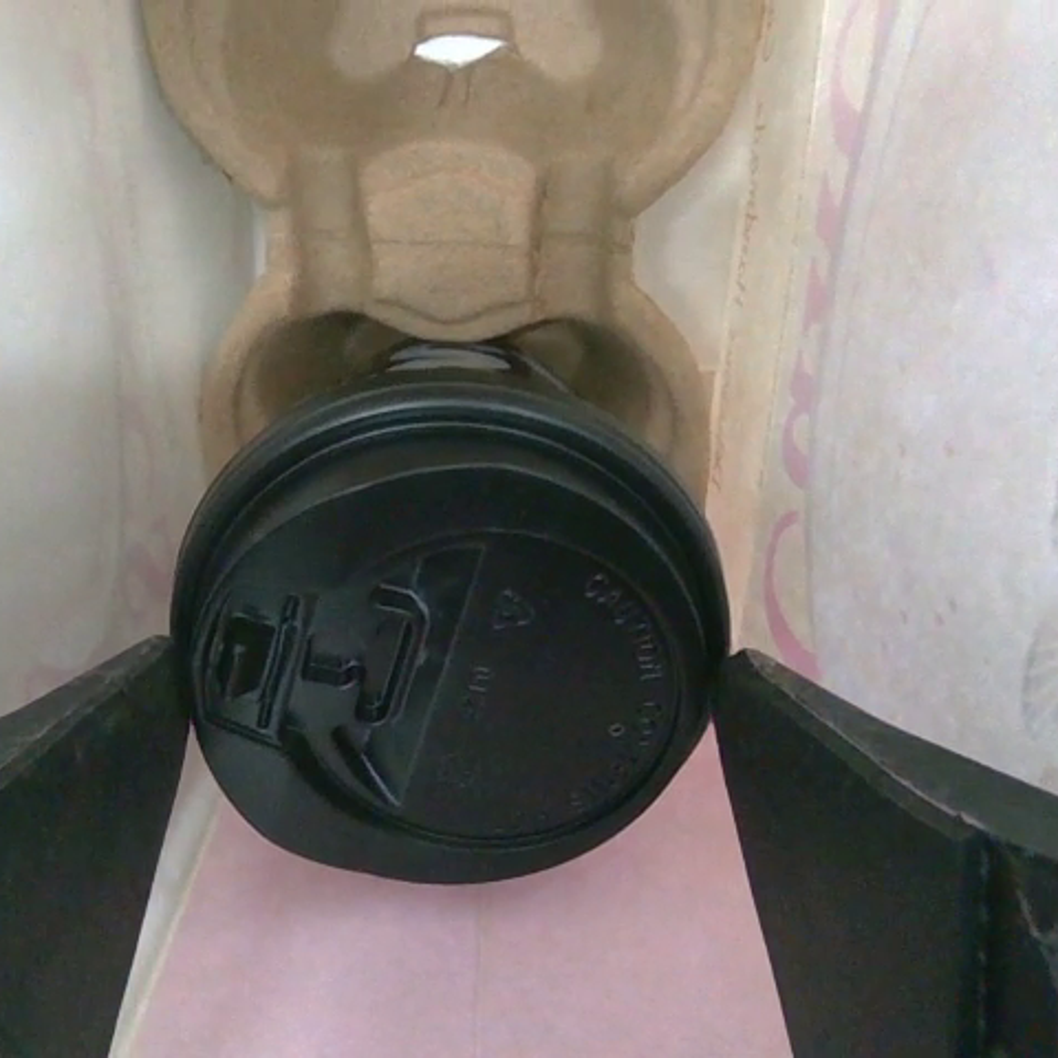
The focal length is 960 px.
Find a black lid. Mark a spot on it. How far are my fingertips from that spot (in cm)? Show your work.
Where the fingertips would meet: pixel (447, 657), depth: about 14.9 cm
Black lid: pixel (448, 594), depth: about 13.8 cm
Ahead = object depth - fingertip depth = 13.8 - 14.9 = -1.1 cm
Right of the fingertips: about 0.0 cm
Down from the fingertips: about -1.0 cm
Straight-line distance = sqrt(ahead^2 + right^2 + down^2) = sqrt((-1.1)^2 + 0.0^2 + (-1.0)^2) = 1.5 cm
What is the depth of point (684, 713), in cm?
14.4
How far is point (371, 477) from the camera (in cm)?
13.2
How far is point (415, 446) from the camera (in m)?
0.135
